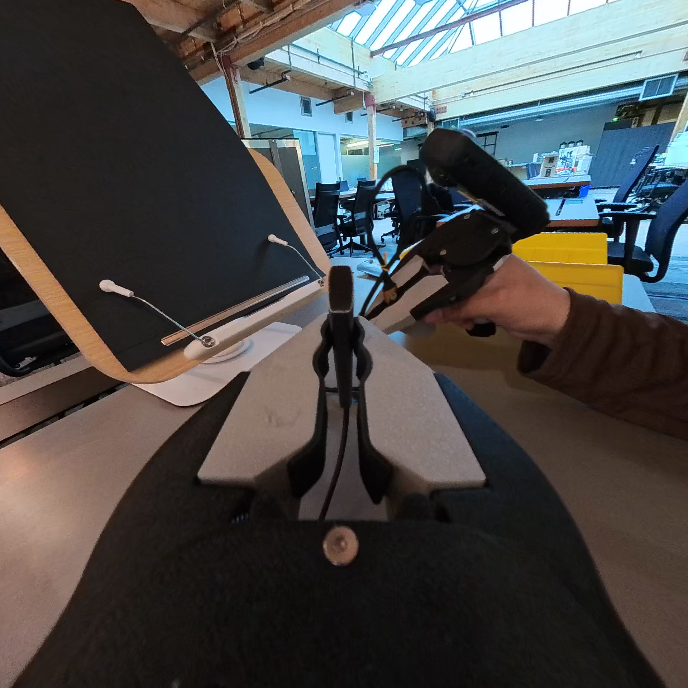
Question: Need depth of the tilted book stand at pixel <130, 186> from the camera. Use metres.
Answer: 0.285 metres

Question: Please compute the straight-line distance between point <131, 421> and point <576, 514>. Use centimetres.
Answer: 41.9 centimetres

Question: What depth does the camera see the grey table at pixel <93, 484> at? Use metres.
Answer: 0.254 metres

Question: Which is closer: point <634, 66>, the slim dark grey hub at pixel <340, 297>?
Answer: the slim dark grey hub at pixel <340, 297>

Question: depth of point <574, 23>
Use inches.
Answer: 181.1 inches

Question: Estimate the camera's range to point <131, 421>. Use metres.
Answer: 0.324 metres

